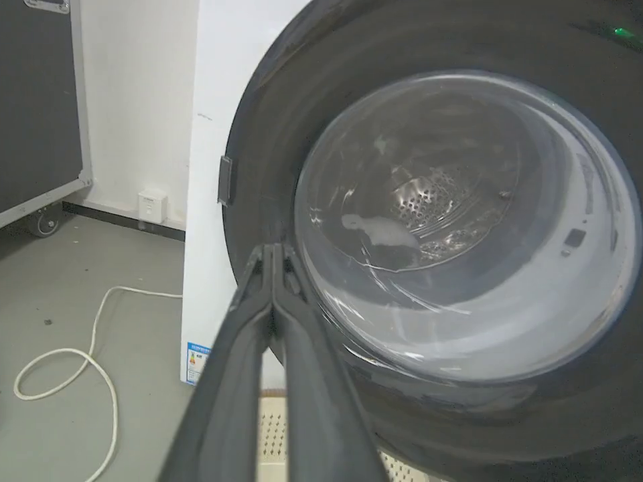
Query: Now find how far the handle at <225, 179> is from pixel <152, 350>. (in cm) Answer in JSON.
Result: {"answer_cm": 51.1}
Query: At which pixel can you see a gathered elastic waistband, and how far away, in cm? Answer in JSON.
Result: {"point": null, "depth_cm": null}
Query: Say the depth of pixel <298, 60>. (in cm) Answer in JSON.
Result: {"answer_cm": 33.7}
